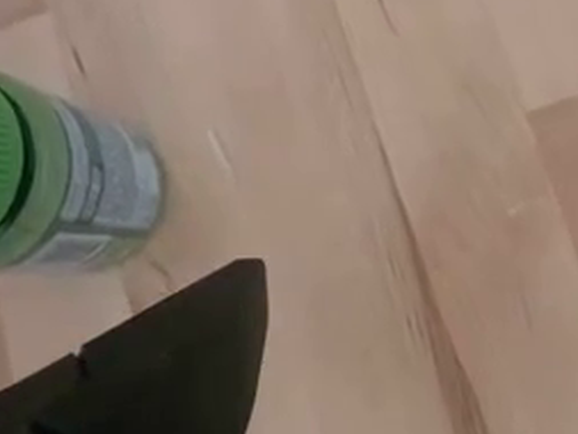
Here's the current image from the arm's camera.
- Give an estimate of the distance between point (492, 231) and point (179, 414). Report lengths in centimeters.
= 16.2
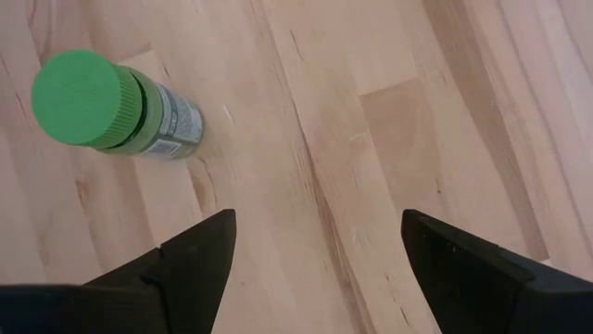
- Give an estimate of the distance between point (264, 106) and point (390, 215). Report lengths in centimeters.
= 12.1
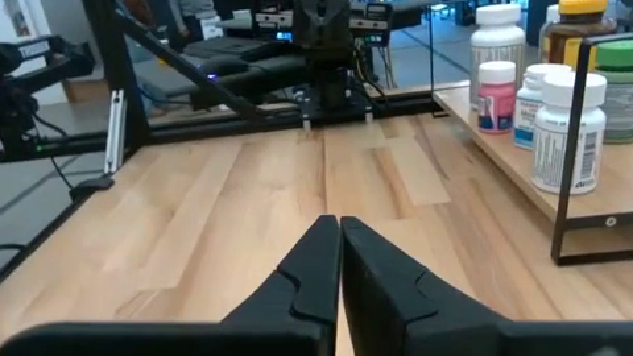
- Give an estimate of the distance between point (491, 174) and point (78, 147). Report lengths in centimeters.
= 69.9
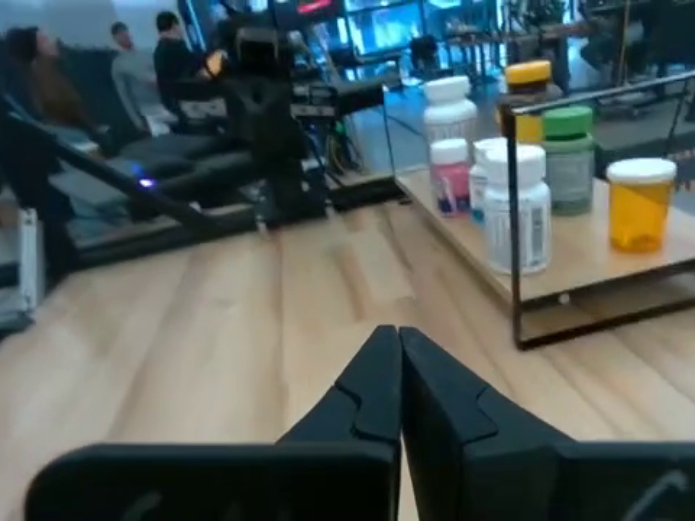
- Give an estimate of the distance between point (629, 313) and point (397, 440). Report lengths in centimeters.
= 38.1
